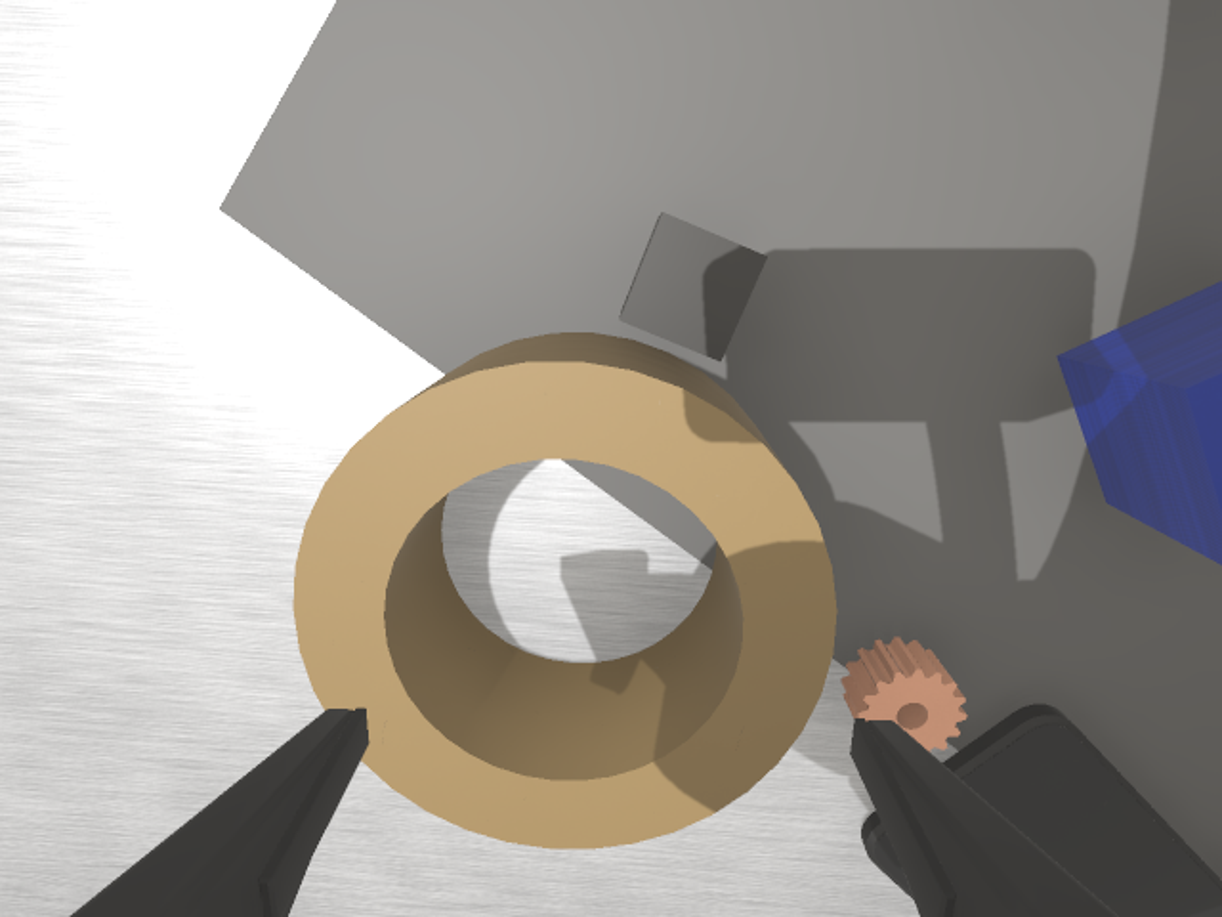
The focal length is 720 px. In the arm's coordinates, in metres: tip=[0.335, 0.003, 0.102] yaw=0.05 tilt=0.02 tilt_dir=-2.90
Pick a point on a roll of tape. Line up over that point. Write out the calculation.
Roll of tape: at (522, 709)
Where the gripper would land: (619, 510)
Gap right in the image ≈ -0.023 m
Gap up in the image ≈ -0.045 m
Image right, in the arm's axes = (cos(yaw), sin(yaw)) = (cos(0.05), sin(0.05)) = (0.999, 0.050)
Image up, in the arm's axes = (-sin(yaw), cos(yaw)) = (-0.050, 0.999)
Move = gap right × image right + gap up × image up = -0.023 × (0.999, 0.050) + (-0.045) × (-0.050, 0.999) = (-0.021, -0.046) m
Goal = tip + move = (0.335, 0.003) + (-0.021, -0.046) = (0.314, -0.043) m
Length of the move = √((-0.021)² + (-0.046)²) = 0.051 m
Lined up before moving (within 0.02 m)? 0.051 ≥ 0.02, so no
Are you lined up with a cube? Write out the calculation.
Cube: at (692, 287)
Where the gripper would land: (619, 510)
Gap right in the image ≈ 0.015 m
Gap up in the image ≈ 0.060 m
Image right, in the arm's axes = (cos(yaw), sin(yaw)) = (cos(0.05), sin(0.05)) = (0.999, 0.050)
Image up, in the arm's axes = (-sin(yaw), cos(yaw)) = (-0.050, 0.999)
Move = gap right × image right + gap up × image up = 0.015 × (0.999, 0.050) + 0.060 × (-0.050, 0.999) = (0.012, 0.061) m
Goal = tip + move = (0.335, 0.003) + (0.012, 0.061) = (0.347, 0.064) m
Length of the move = √(0.012² + 0.061²) = 0.062 m
Lined up (within 0.02 m)? 0.062 ≥ 0.02, so no
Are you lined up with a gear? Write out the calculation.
Gear: at (902, 682)
Where the gripper would land: (619, 510)
Gap right in the image ≈ 0.076 m
Gap up in the image ≈ -0.040 m
Image right, in the arm's axes = (cos(yaw), sin(yaw)) = (cos(0.05), sin(0.05)) = (0.999, 0.050)
Image up, in the arm's axes = (-sin(yaw), cos(yaw)) = (-0.050, 0.999)
Move = gap right × image right + gap up × image up = 0.076 × (0.999, 0.050) + (-0.040) × (-0.050, 0.999) = (0.078, -0.036) m
Goal = tip + move = (0.335, 0.003) + (0.078, -0.036) = (0.413, -0.033) m
Length of the move = √(0.078² + (-0.036)²) = 0.086 m
Lined up (within 0.02 m)? 0.086 ≥ 0.02, so no
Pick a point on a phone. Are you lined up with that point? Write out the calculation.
Phone: at (1075, 818)
Where the gripper would land: (619, 510)
Gap right in the image ≈ 0.136 m
Gap up in the image ≈ -0.089 m
Image right, in the arm's axes = (cos(yaw), sin(yaw)) = (cos(0.05), sin(0.05)) = (0.999, 0.050)
Image up, in the arm's axes = (-sin(yaw), cos(yaw)) = (-0.050, 0.999)
Move = gap right × image right + gap up × image up = 0.136 × (0.999, 0.050) + (-0.089) × (-0.050, 0.999) = (0.140, -0.082) m
Goal = tip + move = (0.335, 0.003) + (0.140, -0.082) = (0.475, -0.079) m
Length of the move = √(0.140² + (-0.082)²) = 0.162 m
Lined up (within 0.02 m)? 0.162 ≥ 0.02, so no
